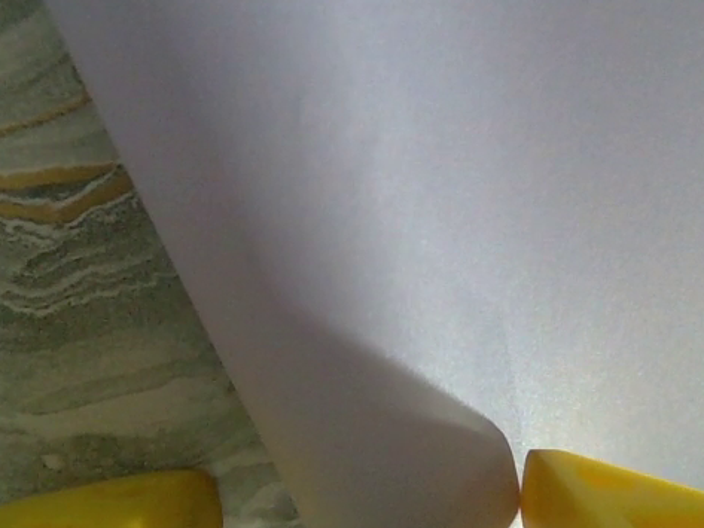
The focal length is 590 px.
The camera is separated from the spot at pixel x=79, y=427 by 3.2 in.
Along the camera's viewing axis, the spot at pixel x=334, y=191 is 2.9 in out.
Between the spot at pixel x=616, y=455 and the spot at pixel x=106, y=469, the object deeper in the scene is the spot at pixel x=616, y=455.
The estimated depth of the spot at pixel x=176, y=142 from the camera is 2.7 in.
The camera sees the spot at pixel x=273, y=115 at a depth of 2.7 in.
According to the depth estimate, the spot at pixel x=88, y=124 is 2.7 in from the camera.
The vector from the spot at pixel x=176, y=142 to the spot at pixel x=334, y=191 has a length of 0.8 in.
